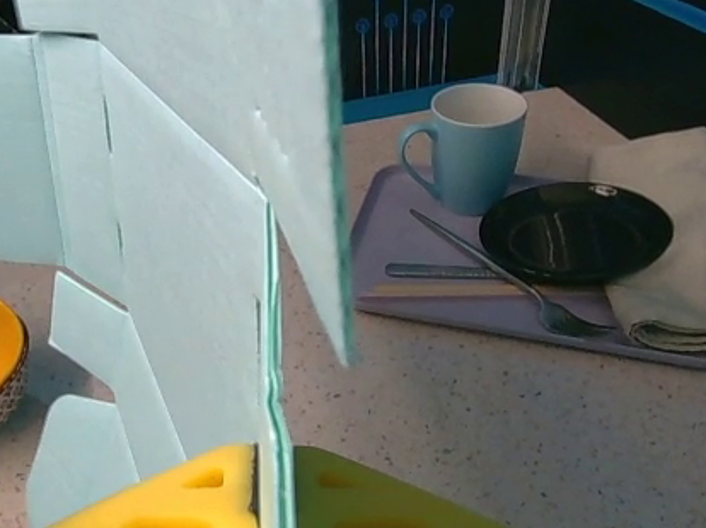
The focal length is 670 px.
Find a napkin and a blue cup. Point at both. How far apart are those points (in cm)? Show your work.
Napkin: pixel (677, 305), depth ≈ 47.8 cm
Blue cup: pixel (476, 125), depth ≈ 56.6 cm
Offset across the image ≈ 18.7 cm
Depth offset = 56.6 − 47.8 = 8.8 cm
Total distance = √(offset across the image² + depth offset²) = √(18.7² + 8.8²) = 20.7 cm
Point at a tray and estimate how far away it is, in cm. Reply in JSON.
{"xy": [389, 235], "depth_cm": 62.2}
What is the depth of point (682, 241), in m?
0.521
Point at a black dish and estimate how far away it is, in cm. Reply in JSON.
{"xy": [560, 232], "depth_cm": 57.7}
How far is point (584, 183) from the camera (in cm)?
61.6
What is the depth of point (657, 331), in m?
0.473
